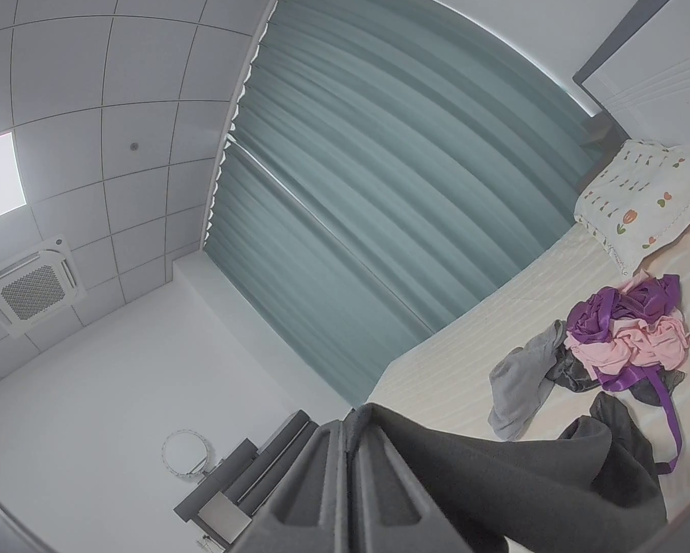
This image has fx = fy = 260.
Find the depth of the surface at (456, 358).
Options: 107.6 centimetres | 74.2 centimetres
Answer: 107.6 centimetres
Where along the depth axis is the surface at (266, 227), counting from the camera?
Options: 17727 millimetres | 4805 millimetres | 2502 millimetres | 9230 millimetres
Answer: 2502 millimetres
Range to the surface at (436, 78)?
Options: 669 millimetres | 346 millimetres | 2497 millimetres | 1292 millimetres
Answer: 1292 millimetres
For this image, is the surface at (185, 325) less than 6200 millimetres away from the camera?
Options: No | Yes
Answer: Yes
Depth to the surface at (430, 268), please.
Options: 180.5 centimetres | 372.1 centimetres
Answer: 180.5 centimetres
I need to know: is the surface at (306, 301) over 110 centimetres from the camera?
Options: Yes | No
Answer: Yes
